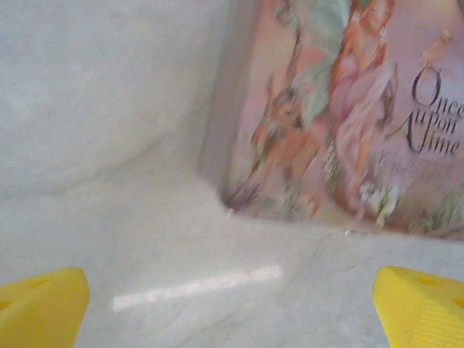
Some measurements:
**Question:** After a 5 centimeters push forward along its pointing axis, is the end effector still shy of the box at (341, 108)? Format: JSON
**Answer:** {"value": true}

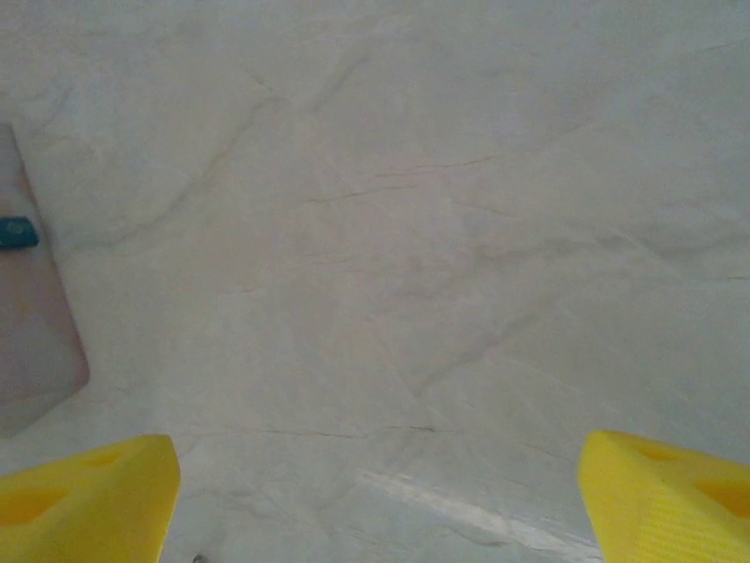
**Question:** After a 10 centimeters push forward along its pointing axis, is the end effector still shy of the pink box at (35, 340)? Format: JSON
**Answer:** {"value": true}

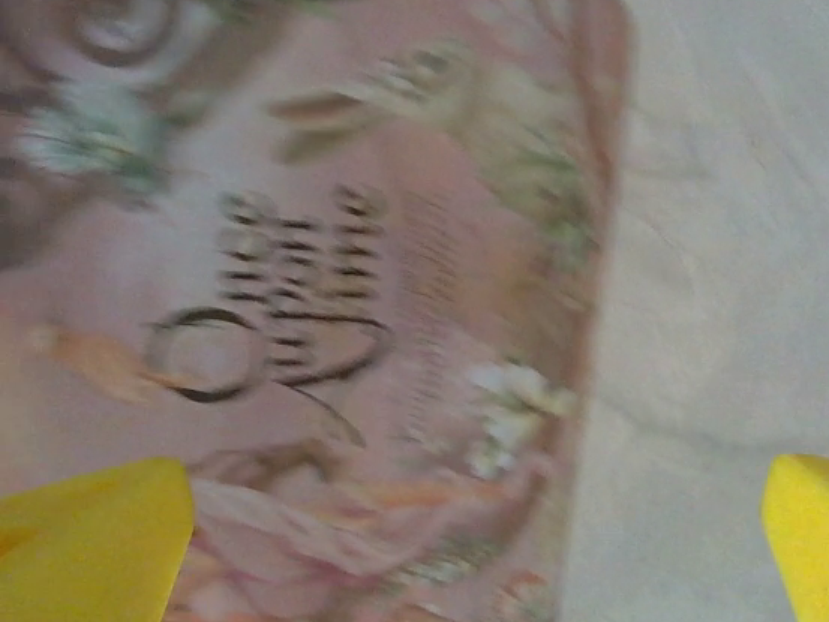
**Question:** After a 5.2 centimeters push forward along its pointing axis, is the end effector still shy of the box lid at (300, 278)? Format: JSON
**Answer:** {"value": true}

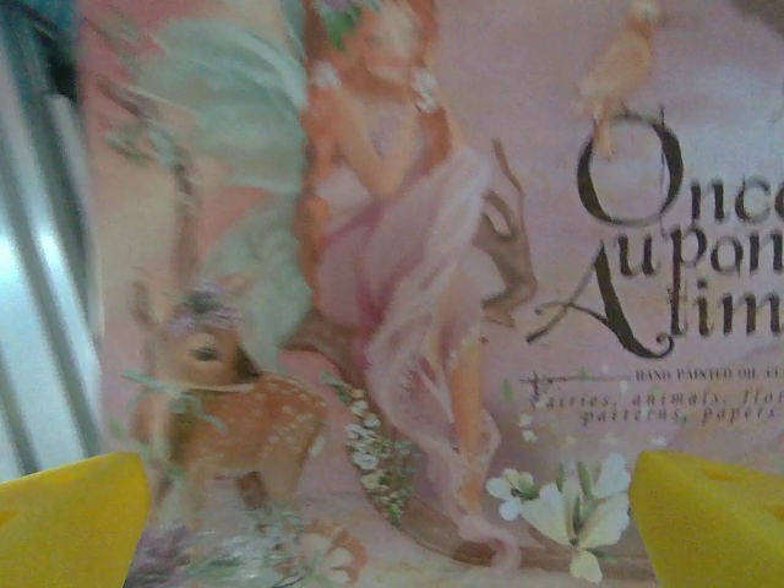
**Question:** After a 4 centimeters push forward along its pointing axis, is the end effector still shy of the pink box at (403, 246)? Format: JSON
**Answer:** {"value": true}

